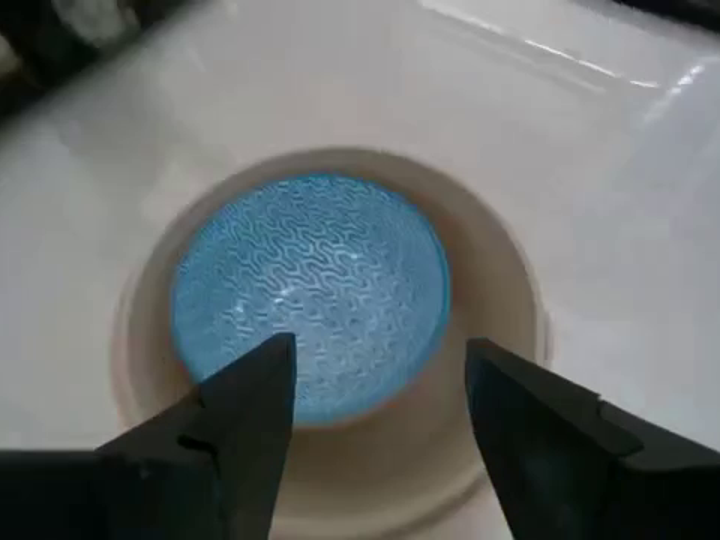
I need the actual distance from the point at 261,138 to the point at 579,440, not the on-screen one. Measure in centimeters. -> Roughly 36.7 cm
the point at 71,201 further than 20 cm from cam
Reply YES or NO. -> YES
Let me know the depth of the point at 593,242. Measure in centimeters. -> Roughly 30.9 cm
